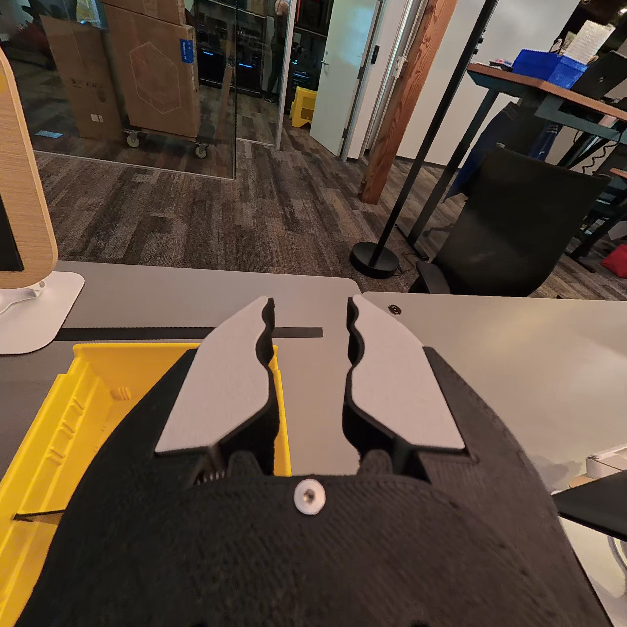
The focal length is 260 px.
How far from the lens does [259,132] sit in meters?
3.770

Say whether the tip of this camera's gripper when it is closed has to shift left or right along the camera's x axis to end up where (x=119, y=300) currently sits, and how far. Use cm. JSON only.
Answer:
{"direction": "left", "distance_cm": 32.5}

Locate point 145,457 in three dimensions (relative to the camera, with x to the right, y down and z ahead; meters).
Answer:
(-0.039, 0.033, 0.061)

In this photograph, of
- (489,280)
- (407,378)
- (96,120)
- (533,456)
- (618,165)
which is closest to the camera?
(407,378)

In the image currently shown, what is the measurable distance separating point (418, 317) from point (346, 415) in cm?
62.8

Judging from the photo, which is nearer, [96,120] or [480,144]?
[480,144]

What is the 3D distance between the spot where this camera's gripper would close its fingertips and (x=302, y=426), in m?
0.282

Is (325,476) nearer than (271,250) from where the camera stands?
Yes

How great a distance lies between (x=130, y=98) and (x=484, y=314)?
119.91 inches

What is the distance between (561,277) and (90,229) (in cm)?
406.8

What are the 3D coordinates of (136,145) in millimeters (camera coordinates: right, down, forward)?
(-1684, -1600, 2510)

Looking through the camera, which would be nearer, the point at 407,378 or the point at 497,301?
the point at 407,378

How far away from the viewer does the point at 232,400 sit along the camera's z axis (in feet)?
0.243

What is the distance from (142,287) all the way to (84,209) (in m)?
1.823

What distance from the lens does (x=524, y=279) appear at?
1.066 meters

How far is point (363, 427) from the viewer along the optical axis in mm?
70

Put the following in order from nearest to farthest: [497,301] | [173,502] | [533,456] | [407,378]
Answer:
1. [173,502]
2. [407,378]
3. [533,456]
4. [497,301]

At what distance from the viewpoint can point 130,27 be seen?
1910mm

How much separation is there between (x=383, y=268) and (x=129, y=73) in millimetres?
2515

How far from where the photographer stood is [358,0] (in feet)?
9.771

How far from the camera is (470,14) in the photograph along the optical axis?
3.338 metres

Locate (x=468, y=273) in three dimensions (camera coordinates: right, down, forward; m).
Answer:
(0.622, -0.160, 1.053)

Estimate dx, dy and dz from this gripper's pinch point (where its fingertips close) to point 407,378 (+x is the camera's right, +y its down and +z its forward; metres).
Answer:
(0.030, 0.027, -0.064)

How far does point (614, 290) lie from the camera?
278.7 cm

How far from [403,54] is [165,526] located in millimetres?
4928

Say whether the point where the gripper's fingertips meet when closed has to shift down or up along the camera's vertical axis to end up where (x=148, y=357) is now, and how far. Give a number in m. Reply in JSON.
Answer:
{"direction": "down", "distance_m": 0.056}

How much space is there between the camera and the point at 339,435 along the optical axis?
0.377 m
